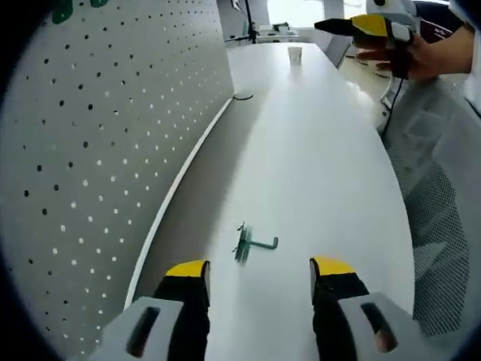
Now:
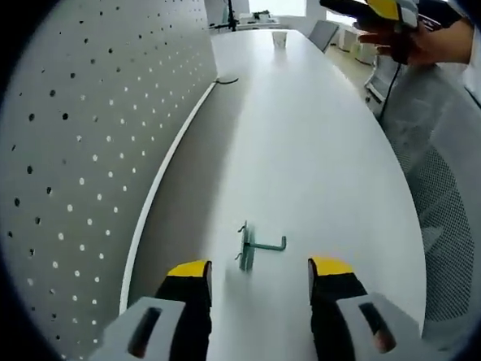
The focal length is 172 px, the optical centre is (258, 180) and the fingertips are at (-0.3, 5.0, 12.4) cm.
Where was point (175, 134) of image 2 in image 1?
[190, 148]
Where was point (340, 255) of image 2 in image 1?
[339, 256]
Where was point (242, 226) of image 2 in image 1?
[241, 225]
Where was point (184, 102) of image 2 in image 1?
[201, 117]
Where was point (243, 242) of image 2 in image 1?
[239, 239]
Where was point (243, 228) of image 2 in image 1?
[241, 227]
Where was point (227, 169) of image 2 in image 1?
[236, 179]
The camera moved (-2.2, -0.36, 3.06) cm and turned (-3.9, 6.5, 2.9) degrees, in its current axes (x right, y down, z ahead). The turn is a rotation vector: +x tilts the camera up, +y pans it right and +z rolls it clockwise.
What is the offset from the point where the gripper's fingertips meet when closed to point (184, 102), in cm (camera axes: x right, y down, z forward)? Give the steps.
Match in image 1: (201, 117)
Lens distortion: too large to triangulate
Estimated depth ≈ 25.2 cm
Right of the camera ≈ -12.7 cm
Down from the camera ≈ -13.4 cm
Offset = (right, down, depth) - fingertips = (-12.7, -13.4, 25.2) - (-0.3, 5.0, 12.4) = (-12.4, -18.4, 12.8) cm
Between the fingers? no
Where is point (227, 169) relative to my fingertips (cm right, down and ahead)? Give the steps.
Match in image 1: (236, 179)
Lens distortion: too large to triangulate
Estimated depth ≈ 21.2 cm
Right of the camera = (x - centre x) · depth / focal length = (227 - 258) · 21.2 / 172 = -3.8 cm
Down from the camera = (y - centre y) · depth / focal length = (169 - 180) · 21.2 / 172 = -1.4 cm
Offset = (right, down, depth) - fingertips = (-3.8, -1.4, 21.2) - (-0.3, 5.0, 12.4) = (-3.5, -6.4, 8.8) cm
Between the fingers? no
